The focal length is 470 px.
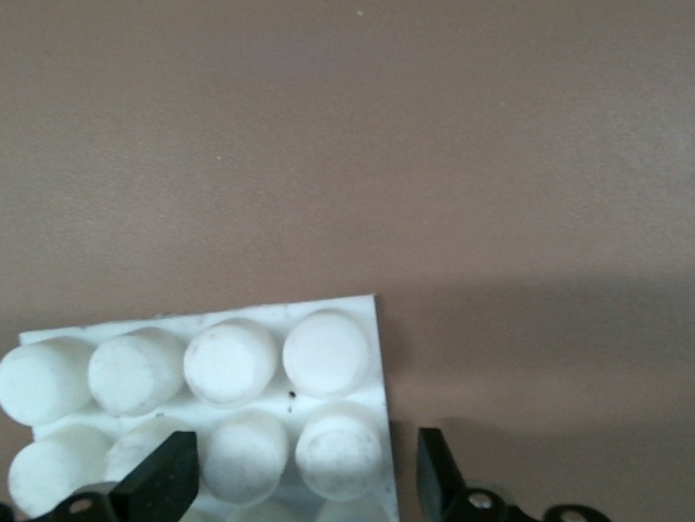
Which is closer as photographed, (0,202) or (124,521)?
(124,521)

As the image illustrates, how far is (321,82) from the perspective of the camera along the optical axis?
6.37 inches

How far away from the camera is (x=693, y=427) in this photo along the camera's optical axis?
0.156 meters

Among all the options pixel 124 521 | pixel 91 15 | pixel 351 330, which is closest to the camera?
pixel 124 521

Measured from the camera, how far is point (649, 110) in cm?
15.5

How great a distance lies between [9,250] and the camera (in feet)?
0.560

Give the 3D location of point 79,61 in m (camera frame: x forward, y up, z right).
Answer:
(0.167, 0.071, -0.096)

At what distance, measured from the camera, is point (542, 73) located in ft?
0.515

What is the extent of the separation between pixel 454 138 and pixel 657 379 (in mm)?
105

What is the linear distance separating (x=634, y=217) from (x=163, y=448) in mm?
166

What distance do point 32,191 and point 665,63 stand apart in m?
0.222

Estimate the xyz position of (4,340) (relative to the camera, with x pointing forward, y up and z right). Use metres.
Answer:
(0.172, -0.030, -0.128)

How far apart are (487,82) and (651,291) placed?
0.088 meters

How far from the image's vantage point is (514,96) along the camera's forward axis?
6.21 inches

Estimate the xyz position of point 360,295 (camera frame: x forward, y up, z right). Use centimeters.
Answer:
(16.3, -1.2, 0.5)

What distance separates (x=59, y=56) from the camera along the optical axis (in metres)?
0.168

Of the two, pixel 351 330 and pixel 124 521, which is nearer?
pixel 124 521

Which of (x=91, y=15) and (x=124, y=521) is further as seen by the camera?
(x=91, y=15)

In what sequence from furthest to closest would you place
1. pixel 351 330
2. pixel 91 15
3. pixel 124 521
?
pixel 91 15 → pixel 351 330 → pixel 124 521

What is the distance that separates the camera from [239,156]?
16.4 cm

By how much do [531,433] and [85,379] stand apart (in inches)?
6.07

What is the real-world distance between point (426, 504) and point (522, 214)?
3.82 inches

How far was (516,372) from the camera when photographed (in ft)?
0.523
